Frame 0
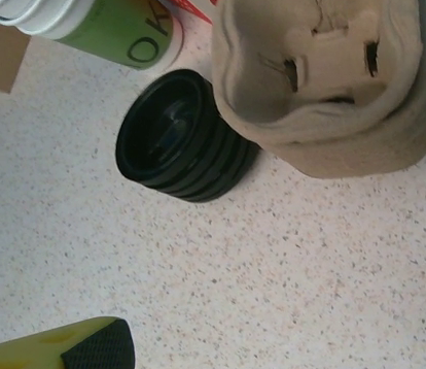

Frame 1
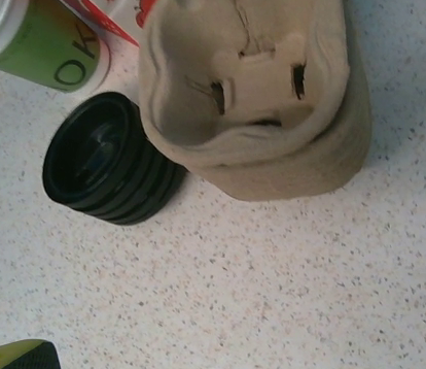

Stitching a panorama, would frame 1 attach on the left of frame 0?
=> No
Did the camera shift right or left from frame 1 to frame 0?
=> Left
